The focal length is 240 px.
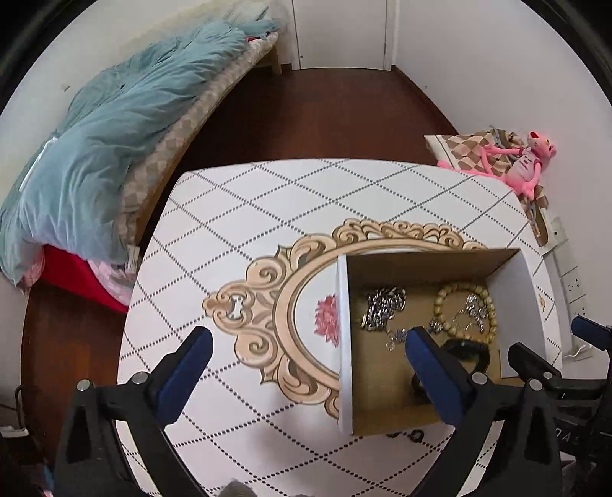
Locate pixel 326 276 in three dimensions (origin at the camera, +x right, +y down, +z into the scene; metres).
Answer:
(0.018, 0.016, 0.230)

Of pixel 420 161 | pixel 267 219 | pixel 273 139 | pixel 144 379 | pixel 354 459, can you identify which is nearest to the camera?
pixel 144 379

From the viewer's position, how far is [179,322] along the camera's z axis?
0.216 m

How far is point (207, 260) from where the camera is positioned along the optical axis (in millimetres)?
248

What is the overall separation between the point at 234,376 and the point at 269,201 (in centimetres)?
20.3

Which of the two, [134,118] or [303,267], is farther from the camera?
[134,118]

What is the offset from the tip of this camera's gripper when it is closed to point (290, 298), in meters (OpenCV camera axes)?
(-0.016, 0.002, 0.092)

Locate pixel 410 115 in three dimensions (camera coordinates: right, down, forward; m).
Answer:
(0.637, -0.893, 1.150)

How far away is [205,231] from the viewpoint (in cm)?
26.8

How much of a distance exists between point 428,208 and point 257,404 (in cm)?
28.6

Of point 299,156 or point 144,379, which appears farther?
point 299,156

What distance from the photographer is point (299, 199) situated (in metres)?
0.279

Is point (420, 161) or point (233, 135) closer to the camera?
point (420, 161)

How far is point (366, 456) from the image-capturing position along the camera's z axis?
5.74 inches

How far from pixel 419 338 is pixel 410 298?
124 millimetres

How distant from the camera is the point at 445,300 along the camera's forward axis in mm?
204

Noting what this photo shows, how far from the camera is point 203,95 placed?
0.529 m

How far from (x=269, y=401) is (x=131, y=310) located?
0.652 ft

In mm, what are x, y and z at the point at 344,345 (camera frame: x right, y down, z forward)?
(22, 51, 131)

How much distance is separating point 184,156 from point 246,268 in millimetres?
1178

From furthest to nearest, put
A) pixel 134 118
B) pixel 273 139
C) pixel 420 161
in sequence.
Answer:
pixel 273 139 > pixel 420 161 > pixel 134 118

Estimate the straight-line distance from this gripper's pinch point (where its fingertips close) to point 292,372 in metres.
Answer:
0.088

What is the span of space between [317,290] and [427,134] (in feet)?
4.199

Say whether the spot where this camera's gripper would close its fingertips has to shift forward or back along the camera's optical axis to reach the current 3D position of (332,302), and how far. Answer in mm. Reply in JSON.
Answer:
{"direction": "forward", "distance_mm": 87}

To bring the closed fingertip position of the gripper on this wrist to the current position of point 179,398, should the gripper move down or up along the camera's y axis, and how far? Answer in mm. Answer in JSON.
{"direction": "down", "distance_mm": 19}

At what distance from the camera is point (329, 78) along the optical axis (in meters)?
1.477

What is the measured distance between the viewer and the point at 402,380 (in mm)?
176
